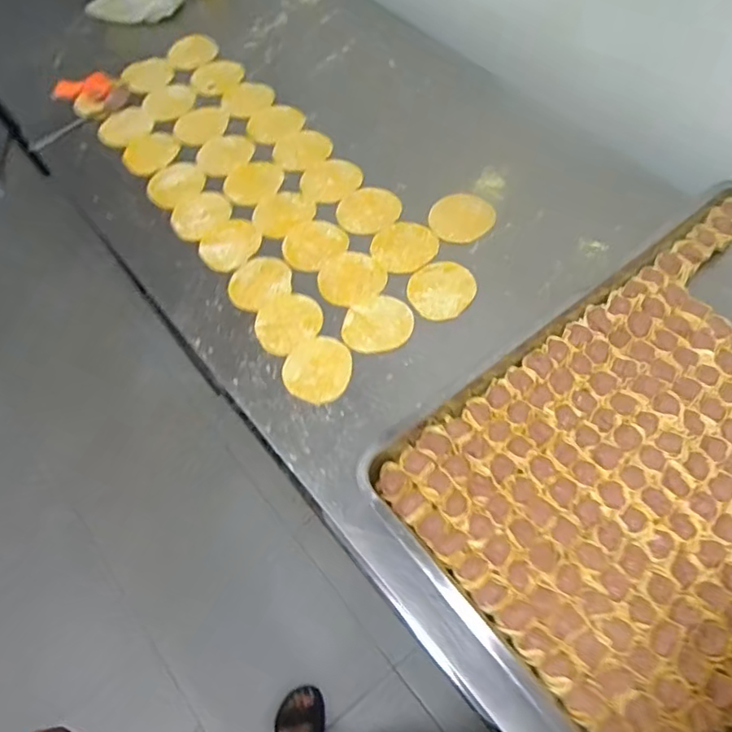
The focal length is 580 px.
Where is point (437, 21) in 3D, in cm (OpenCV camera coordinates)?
(13.8, -62.2, 113.6)

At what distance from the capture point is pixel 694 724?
0.415m

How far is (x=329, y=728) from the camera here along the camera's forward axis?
1162mm

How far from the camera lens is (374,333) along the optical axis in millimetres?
689

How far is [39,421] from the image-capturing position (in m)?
1.788

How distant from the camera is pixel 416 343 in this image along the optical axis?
675 mm

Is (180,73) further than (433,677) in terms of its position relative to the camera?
No

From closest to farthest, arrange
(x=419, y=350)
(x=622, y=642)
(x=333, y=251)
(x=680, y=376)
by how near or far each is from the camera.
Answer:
(x=622, y=642) → (x=680, y=376) → (x=419, y=350) → (x=333, y=251)

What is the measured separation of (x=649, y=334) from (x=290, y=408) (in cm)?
39.8

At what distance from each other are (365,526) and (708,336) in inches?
16.20

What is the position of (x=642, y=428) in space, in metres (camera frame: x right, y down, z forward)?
(0.275, 0.064, 0.558)

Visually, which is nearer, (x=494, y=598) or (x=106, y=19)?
(x=494, y=598)

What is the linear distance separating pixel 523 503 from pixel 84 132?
83.4 cm

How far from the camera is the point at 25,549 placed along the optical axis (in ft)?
5.907

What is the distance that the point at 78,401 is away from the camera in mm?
1803

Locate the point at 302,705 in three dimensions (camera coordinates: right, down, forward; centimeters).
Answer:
(-12.8, 70.8, 113.6)

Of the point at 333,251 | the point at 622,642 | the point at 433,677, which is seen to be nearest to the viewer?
the point at 622,642

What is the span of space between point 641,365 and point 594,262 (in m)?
0.172

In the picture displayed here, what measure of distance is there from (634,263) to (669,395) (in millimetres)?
169

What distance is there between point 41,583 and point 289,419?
1.640 metres

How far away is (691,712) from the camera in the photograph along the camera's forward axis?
0.419 m

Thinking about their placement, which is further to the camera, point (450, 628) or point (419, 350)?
point (419, 350)

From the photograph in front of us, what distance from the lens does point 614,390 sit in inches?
22.93
